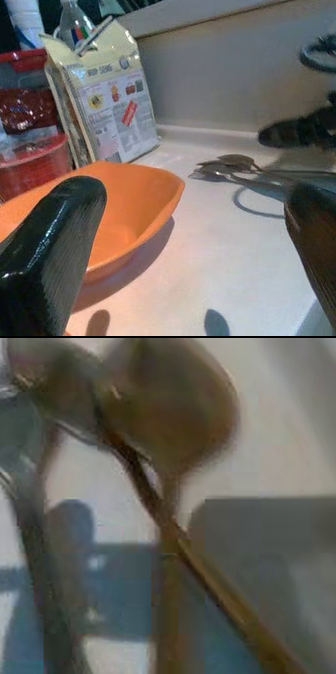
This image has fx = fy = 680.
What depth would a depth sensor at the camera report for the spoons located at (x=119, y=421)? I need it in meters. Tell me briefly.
Estimated at 0.183 m.

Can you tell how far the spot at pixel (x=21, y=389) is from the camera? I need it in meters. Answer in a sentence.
Its depth is about 0.194 m.

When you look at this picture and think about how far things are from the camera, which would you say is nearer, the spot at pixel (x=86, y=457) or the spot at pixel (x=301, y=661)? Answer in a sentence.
The spot at pixel (x=301, y=661) is closer to the camera.

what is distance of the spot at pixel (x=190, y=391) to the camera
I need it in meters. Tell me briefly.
Looks like 0.189 m.

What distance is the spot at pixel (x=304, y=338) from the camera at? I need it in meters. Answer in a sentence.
That's 0.170 m.

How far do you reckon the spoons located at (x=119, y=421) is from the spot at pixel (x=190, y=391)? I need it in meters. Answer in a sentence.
I'd say 0.022 m.

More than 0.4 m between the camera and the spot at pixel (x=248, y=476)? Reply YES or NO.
NO.

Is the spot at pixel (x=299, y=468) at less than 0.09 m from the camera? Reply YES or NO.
NO.

